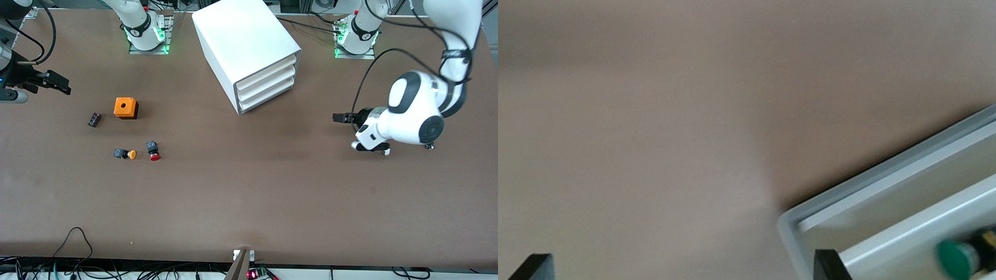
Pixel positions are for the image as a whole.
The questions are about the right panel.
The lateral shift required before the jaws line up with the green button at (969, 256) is 0.239 meters to the right.
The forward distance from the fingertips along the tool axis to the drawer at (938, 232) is 0.238 meters.
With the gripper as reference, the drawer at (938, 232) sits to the right.
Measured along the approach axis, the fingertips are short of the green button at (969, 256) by 0.220 meters.
